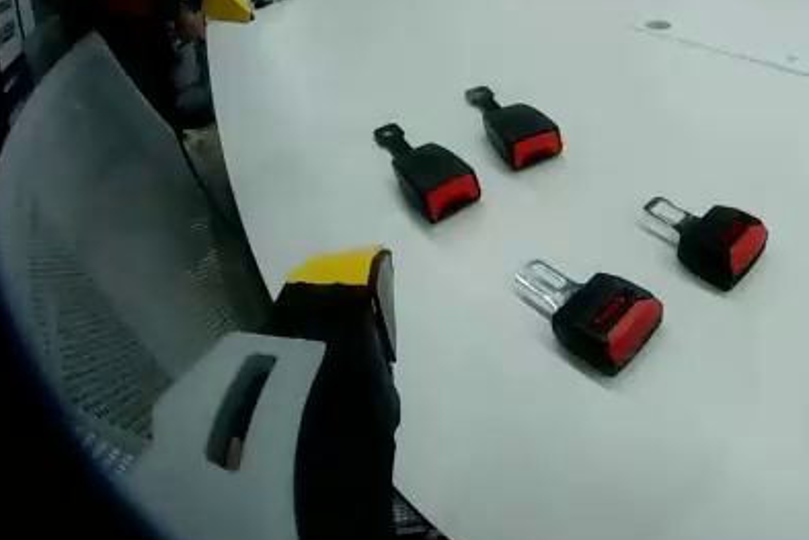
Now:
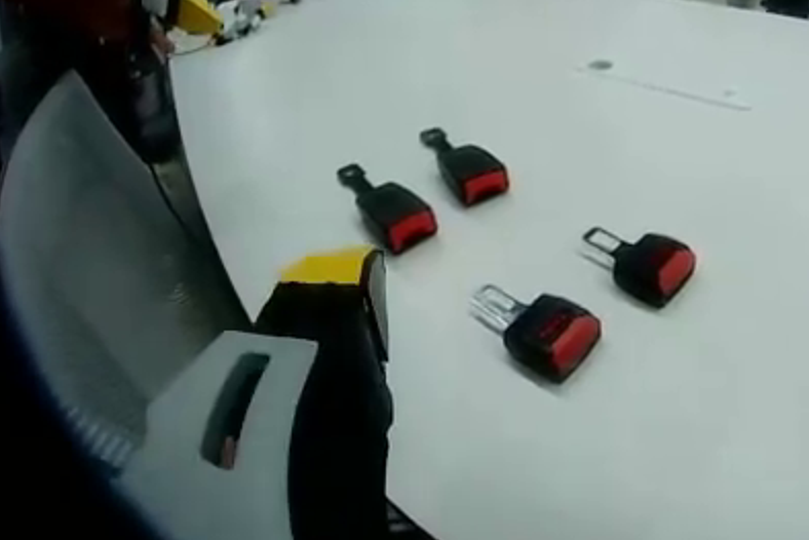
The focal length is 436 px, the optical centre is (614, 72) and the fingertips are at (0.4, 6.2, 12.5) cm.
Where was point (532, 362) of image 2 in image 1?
[583, 351]
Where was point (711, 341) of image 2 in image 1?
[781, 328]
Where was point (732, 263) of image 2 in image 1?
[802, 239]
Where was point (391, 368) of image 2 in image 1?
[400, 367]
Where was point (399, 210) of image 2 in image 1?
[439, 174]
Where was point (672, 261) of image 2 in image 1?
[743, 238]
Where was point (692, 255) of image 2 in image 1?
[765, 231]
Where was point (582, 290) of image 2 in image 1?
[642, 268]
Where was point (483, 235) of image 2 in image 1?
[532, 201]
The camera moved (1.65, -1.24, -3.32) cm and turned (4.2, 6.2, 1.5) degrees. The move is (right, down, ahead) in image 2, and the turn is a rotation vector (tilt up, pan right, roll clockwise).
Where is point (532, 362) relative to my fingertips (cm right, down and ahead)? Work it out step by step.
In image 1: (583, 351)
Lens distortion: too large to triangulate
Depth ≈ 22.2 cm
Right of the camera ≈ -5.1 cm
Down from the camera ≈ 17.9 cm
From the fingertips = (right, down, depth) − fingertips = (-5.1, 17.9, 22.2) − (0.4, 6.2, 12.5) = (-5.5, 11.7, 9.7) cm
Is that point where the fingertips would close? no
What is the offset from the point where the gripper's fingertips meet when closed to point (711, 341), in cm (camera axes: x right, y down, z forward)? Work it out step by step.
In image 1: (781, 328)
Lens distortion: too large to triangulate
Depth ≈ 25.2 cm
Right of the camera ≈ 6.7 cm
Down from the camera ≈ 18.4 cm
From the fingertips = (right, down, depth) − fingertips = (6.7, 18.4, 25.2) − (0.4, 6.2, 12.5) = (6.3, 12.2, 12.7) cm
Is that point where the fingertips would close? no
